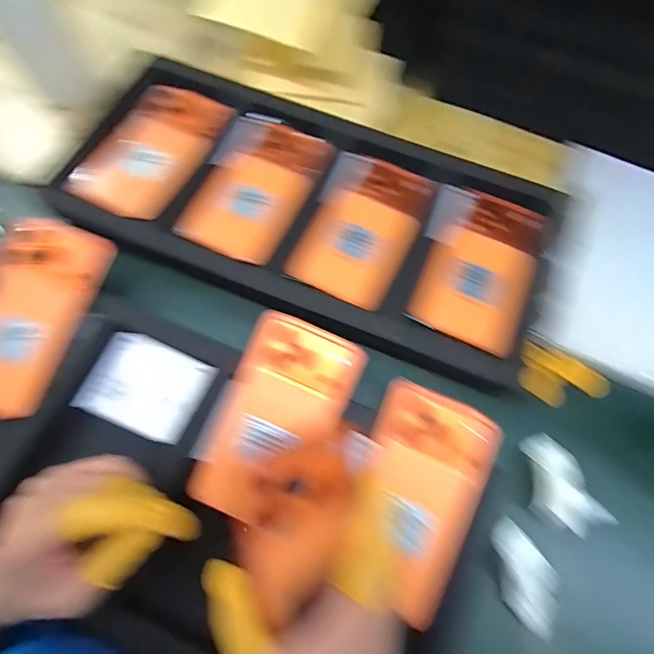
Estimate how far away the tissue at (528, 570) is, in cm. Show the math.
Opposite edges: (504, 515), (549, 640)
Actual size ≈ 10.5 cm
Apparent size = √((549 − 504)² + (640 − 515)²) = 133 px
Focal length ≈ 400 px
Distance = focal length × actual size / apparent size = 400 × 10.5 / 133 = 31.6 cm
